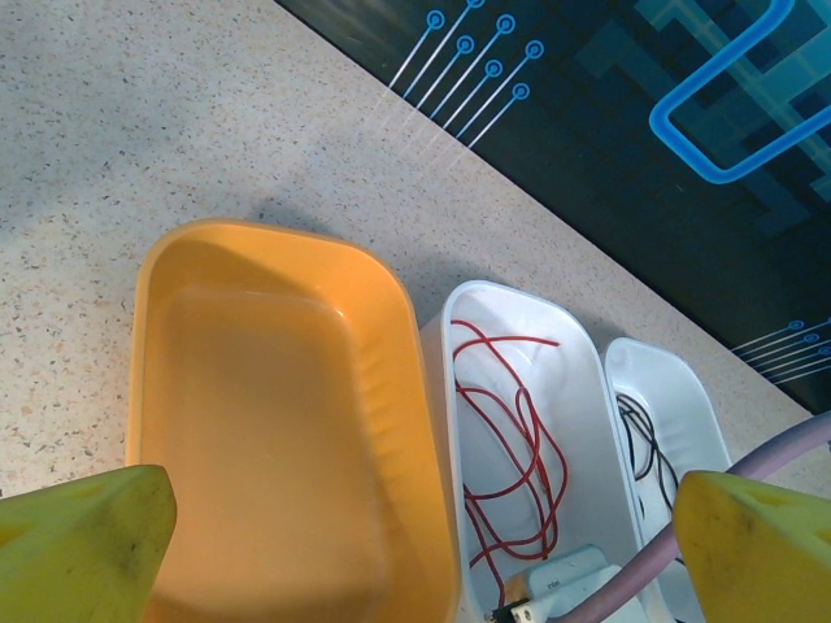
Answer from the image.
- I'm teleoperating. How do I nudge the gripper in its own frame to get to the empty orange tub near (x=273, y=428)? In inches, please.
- 3.6 in to the left, then 5.3 in down, then 6.9 in forward.
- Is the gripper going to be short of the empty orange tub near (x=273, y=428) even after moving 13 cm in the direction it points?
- Yep.
